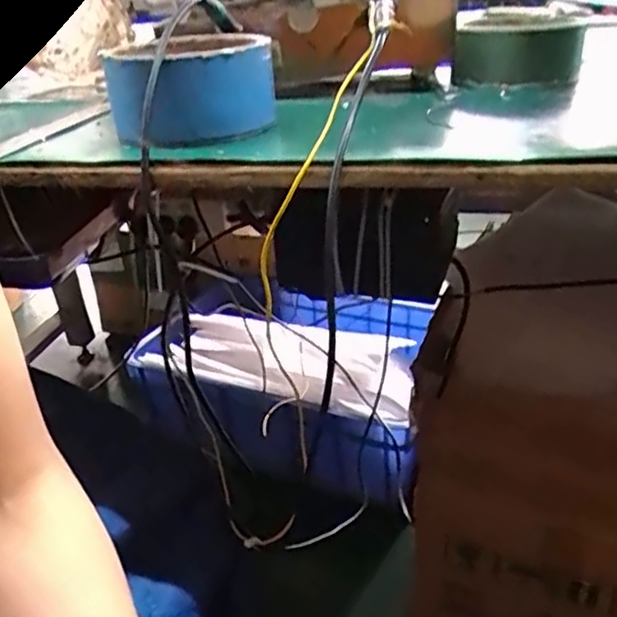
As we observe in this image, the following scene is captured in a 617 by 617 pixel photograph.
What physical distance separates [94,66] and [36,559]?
60.7 centimetres

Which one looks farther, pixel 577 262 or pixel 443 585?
pixel 577 262

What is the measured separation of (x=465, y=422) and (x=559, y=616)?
0.916 feet

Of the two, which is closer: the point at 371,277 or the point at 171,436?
the point at 371,277

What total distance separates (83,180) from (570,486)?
2.004 feet

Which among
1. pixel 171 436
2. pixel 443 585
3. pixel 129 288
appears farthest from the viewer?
pixel 129 288

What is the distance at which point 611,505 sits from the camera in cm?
70.7

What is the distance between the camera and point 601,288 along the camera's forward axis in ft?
1.72

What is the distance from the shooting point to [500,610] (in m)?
0.83

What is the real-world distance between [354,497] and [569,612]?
47.3 cm

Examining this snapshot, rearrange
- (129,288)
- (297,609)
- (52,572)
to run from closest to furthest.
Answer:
(52,572) → (297,609) → (129,288)

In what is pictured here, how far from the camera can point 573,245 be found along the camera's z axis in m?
1.04

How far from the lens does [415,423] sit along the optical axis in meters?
0.72

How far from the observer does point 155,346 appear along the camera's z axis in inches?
50.22

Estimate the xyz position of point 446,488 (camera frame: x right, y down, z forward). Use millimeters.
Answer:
(173, 225, 795)

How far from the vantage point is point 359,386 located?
1162 millimetres

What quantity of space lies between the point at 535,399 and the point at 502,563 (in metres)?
0.25

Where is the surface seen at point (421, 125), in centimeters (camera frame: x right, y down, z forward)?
(8.4, -13.6, 47.2)

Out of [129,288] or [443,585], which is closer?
[443,585]

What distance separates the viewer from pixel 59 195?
725mm

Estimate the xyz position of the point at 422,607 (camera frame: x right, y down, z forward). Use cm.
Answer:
(15.9, 41.5, 88.5)

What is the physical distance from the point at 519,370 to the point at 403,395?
2.147ft

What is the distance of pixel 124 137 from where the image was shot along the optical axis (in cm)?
46.2
